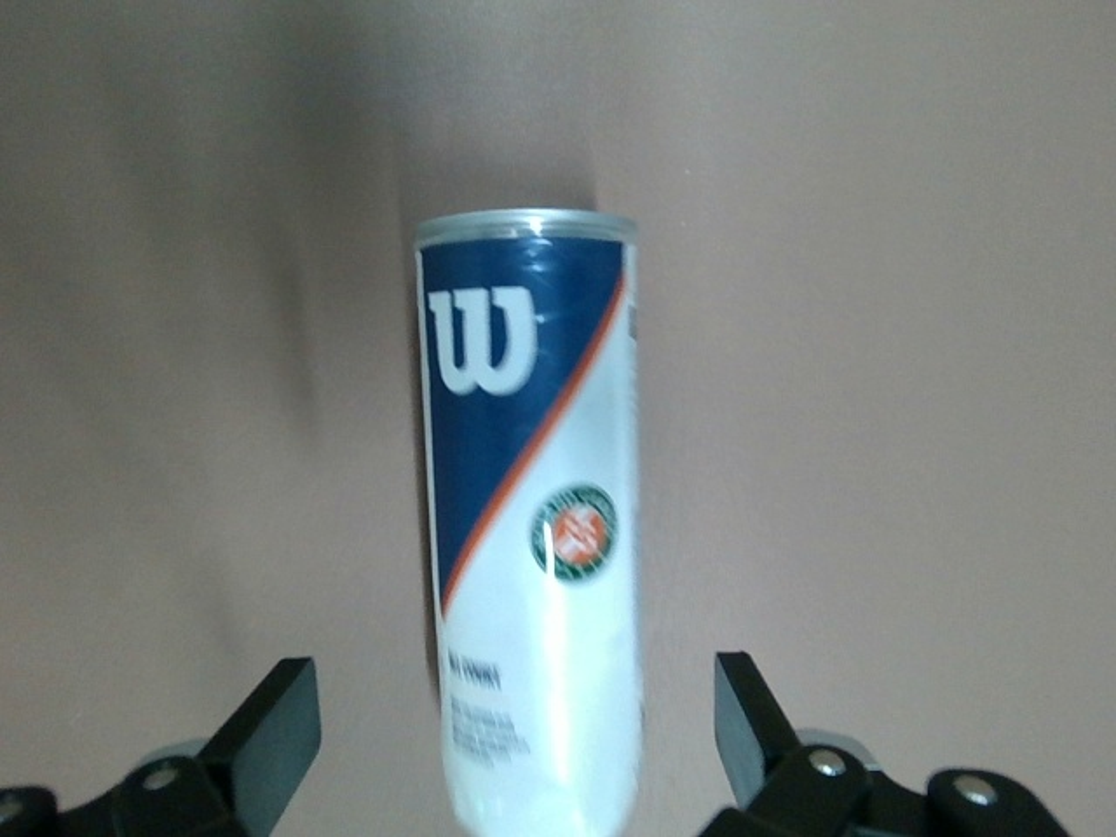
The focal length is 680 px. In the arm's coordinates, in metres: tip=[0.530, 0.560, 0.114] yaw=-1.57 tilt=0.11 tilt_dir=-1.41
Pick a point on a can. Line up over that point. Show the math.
Can: pixel (525, 288)
Spot straight below the gripper: (510, 611)
Error right in the picture: about 0.006 m
Error up in the picture: about 0.094 m
Picture right, in the arm's axes = (cos(yaw), sin(yaw)) = (cos(-1.57), sin(-1.57)) = (0.001, -1.000)
Picture up, in the arm's axes = (-sin(yaw), cos(yaw)) = (1.000, 0.001)
Move = error right * picture right + error up * picture up = 0.006 * (0.001, -1.000) + 0.094 * (1.000, 0.001) = (0.094, -0.006) m
Target = tip + move = (0.530, 0.560) + (0.094, -0.006) = (0.624, 0.554) m
Length of the move = sqrt(0.094^2 + (-0.006)^2) = 0.094 m
Already lined up (within 0.02 m)? 0.094 >= 0.02, so no
